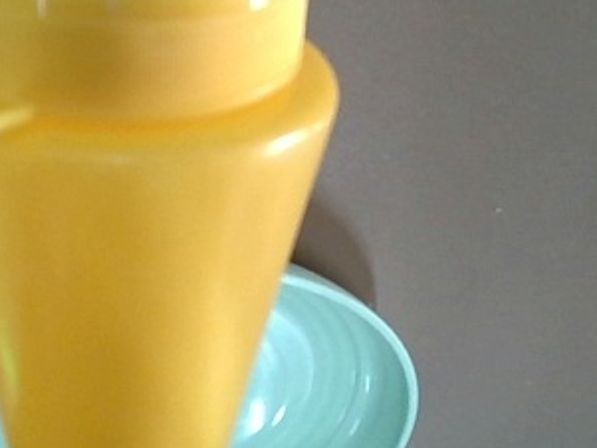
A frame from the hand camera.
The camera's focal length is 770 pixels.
depth reading for the mint-green plate at column 342, row 401 (mm): 299
point column 191, row 92 distance to camera (mm): 75
point column 22, row 187 distance from lens (mm): 68
the bottle at column 125, row 242 z distance from camera (mm): 71
point-to-point distance point column 494, row 16–the bottle at column 125, row 242 (mm): 171
